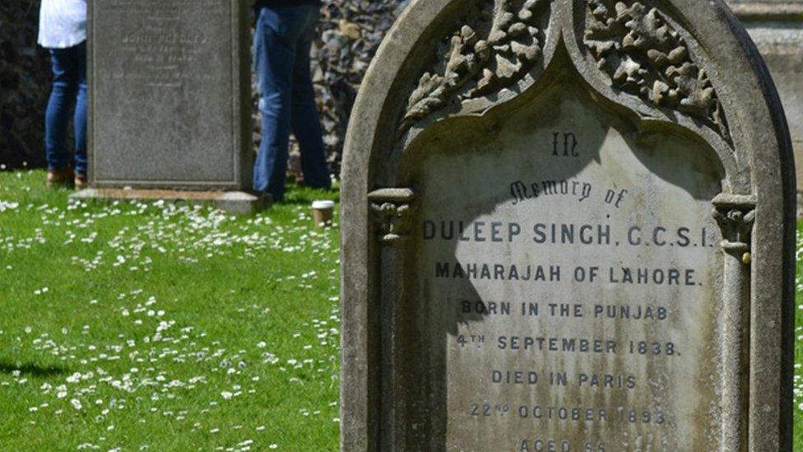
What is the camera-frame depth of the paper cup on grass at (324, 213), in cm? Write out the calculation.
Edge pixels: (323, 200), (323, 227)
Physical size across the view ≈ 16.8 cm
Size in pixels = 227 − 200 = 27 px
Focal length ≈ 1860 px
Depth = focal length × physical size / size in pixels = 1860 × 16.8 / 27 = 1157.3 cm
